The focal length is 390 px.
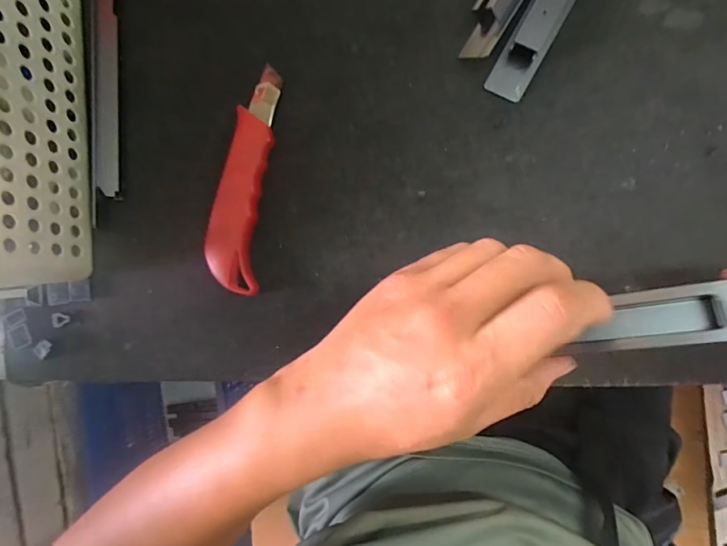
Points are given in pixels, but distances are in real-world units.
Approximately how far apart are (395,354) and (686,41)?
27.9 cm

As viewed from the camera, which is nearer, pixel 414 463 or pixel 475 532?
pixel 475 532

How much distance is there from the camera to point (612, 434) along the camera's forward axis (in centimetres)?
38.5

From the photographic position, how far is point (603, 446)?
37.7cm

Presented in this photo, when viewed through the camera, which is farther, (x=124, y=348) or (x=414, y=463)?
(x=414, y=463)

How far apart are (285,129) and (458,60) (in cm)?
13.1

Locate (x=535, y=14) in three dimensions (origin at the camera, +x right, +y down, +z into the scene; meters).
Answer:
(0.111, -0.166, 0.252)

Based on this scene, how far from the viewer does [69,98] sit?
0.963ft

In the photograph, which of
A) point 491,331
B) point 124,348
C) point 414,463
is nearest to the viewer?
point 491,331

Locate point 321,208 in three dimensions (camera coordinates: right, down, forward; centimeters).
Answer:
(-3.1, -4.8, 28.7)

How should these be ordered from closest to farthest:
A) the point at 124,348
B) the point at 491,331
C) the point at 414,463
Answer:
the point at 491,331 < the point at 124,348 < the point at 414,463

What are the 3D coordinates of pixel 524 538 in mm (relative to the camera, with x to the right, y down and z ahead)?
(114, 188, 276)

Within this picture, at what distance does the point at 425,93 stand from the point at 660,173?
162mm

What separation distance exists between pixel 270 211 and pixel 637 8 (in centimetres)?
28.1

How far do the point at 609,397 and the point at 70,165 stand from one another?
522mm

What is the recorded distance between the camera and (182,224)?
0.998 ft

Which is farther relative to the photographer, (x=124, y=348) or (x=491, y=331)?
(x=124, y=348)

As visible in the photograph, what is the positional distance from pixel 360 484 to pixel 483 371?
278 mm

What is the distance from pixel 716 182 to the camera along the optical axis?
248mm

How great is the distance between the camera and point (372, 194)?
281 millimetres

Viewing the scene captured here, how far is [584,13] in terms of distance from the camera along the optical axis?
258 mm

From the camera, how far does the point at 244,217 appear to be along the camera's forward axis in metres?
0.281

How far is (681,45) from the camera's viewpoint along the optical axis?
0.252 metres
